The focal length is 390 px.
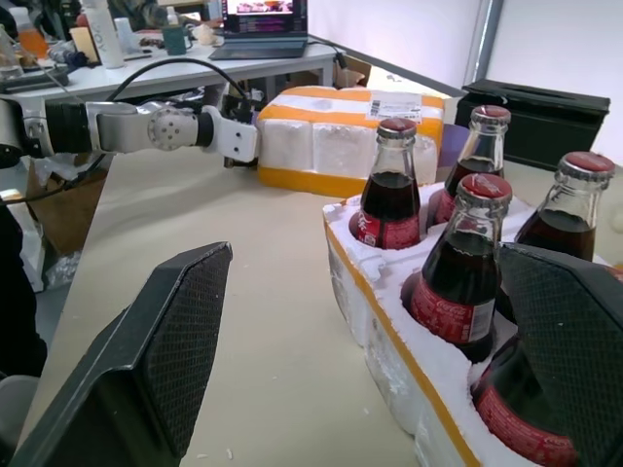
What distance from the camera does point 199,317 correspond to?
0.254 feet

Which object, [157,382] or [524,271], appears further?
[524,271]

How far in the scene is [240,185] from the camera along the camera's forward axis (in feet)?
1.918

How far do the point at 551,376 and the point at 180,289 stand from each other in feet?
0.252

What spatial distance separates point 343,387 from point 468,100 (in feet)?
1.669

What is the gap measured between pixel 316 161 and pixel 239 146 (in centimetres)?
10.7

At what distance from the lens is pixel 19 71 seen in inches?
46.19

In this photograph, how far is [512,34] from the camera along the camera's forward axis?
0.910 m

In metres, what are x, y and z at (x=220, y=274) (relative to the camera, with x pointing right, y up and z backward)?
(-0.021, -0.010, -0.093)

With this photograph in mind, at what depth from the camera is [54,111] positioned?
1.412 feet

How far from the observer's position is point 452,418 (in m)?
0.185

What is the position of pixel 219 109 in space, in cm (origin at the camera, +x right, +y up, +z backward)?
(-12.6, 18.0, -55.2)

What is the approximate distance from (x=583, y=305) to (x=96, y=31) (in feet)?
4.723

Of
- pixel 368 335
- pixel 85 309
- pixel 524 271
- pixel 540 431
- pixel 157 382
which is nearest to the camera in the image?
pixel 157 382

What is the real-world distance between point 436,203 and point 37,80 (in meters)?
1.251

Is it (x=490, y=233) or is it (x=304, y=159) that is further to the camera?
(x=304, y=159)

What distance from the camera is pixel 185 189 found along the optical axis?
1.899 ft

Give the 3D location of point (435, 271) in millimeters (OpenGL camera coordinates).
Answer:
(75, -22, -222)

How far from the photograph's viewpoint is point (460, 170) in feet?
1.036

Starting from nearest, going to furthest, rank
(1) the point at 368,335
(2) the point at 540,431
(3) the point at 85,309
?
1. (2) the point at 540,431
2. (1) the point at 368,335
3. (3) the point at 85,309

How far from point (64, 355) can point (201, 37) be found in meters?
1.504

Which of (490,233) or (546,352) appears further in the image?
(490,233)

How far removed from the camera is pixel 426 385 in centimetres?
20.5
